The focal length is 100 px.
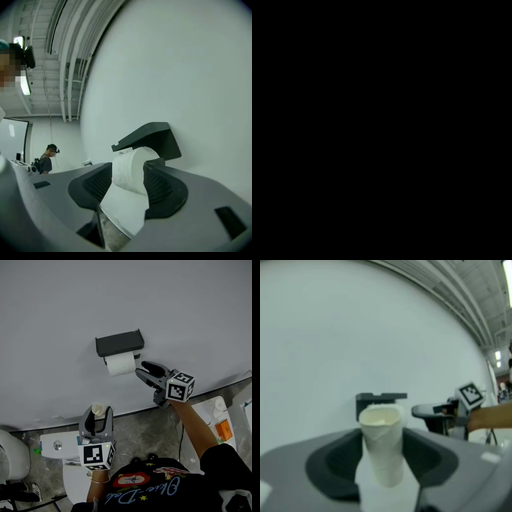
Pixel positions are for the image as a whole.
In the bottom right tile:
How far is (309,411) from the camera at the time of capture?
26.5cm

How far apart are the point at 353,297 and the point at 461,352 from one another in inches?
51.79

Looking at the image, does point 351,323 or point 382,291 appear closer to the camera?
point 351,323

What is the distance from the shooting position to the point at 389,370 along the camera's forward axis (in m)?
0.442

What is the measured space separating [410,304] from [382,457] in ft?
3.338

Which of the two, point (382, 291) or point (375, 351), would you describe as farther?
point (382, 291)

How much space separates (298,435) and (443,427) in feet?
1.454

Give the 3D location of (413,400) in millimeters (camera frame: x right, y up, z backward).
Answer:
(137, -73, -478)

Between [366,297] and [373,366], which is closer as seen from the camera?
[373,366]

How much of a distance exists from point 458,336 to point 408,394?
1.418 metres

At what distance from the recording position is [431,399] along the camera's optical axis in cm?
54.7

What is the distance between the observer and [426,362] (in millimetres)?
595

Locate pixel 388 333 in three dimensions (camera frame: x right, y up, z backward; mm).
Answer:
(18, 291, -488)

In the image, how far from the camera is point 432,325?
782 mm

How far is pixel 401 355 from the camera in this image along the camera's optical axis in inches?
19.59

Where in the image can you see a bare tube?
(382, 442)

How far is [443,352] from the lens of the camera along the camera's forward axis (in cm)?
75.0

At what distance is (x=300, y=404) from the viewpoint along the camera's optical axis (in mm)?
253
